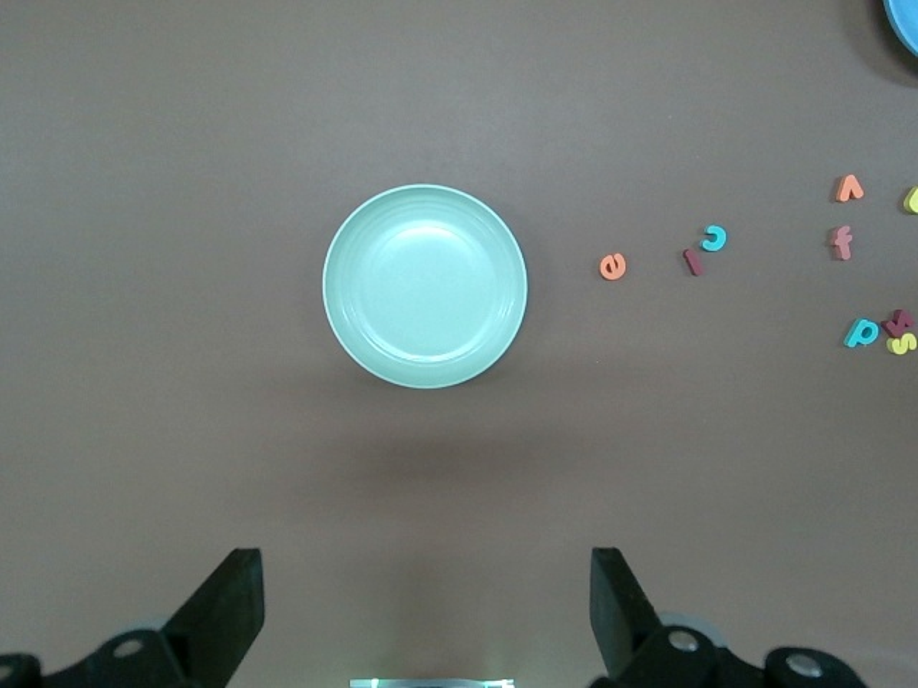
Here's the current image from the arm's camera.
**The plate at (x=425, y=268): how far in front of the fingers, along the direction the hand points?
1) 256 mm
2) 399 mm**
2

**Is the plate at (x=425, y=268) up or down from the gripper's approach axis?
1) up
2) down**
1

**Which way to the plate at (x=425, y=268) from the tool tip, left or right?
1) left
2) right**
1

